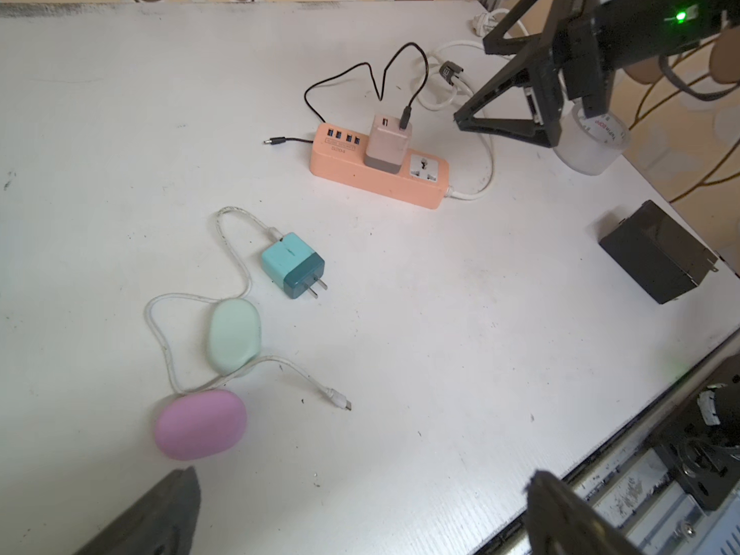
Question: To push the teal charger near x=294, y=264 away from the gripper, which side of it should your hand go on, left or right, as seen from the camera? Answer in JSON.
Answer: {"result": "right"}

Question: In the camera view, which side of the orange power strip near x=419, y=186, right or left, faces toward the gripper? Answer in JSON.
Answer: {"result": "left"}

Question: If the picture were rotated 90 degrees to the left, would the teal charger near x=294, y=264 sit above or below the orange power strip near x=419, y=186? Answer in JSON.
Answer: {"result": "below"}

